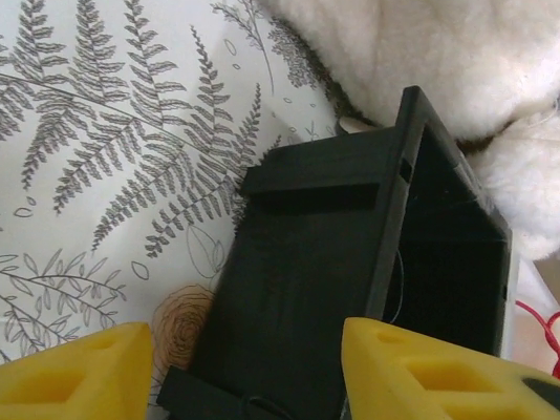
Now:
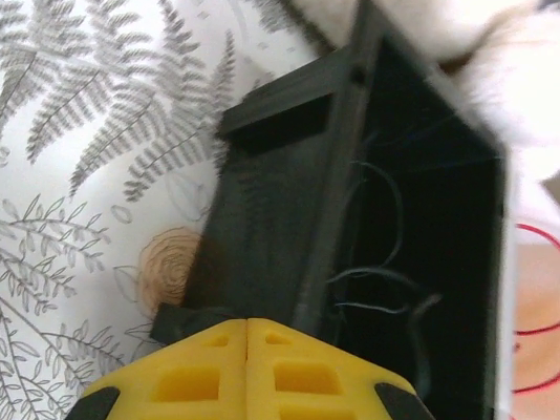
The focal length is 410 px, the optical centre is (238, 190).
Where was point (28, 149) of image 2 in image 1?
[55, 200]
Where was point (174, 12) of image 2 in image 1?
[209, 63]
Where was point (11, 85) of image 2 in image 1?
[44, 131]
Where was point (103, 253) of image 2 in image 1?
[118, 312]
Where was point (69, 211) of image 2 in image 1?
[89, 267]
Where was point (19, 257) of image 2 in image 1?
[34, 316]
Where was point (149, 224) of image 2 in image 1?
[165, 281]
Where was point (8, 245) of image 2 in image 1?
[24, 302]
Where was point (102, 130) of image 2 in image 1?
[130, 181]
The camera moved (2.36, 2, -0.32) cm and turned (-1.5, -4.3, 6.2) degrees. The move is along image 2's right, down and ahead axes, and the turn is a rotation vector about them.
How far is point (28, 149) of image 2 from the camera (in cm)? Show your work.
In image 1: (55, 200)
Lens distortion: small
Corrected for the turn = (55, 200) rotated by (1.5, 4.3, -6.2) degrees = (92, 207)
Shift in x = 92 - 28 = 64 px
Pixels from centre = 92 - 238 = -146 px
Depth = (focal length × move right - pixels from centre × move ahead) / shift = (410 × 2.36 - (-146) × (-0.32)) / 64 = (967.6 - 46.72) / 64 = 920.88 / 64 = 14.4 cm
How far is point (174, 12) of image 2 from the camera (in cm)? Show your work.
In image 1: (209, 63)
Lens distortion: small
Corrected for the turn = (209, 63) rotated by (1.5, 4.3, -6.2) degrees = (225, 54)
Shift in x = 225 - 174 = 51 px
Pixels from centre = 225 - 238 = -13 px
Depth = (focal length × move right - pixels from centre × move ahead) / shift = (410 × 2.36 - (-13) × (-0.32)) / 51 = (967.6 - 4.16) / 51 = 963.44 / 51 = 18.9 cm
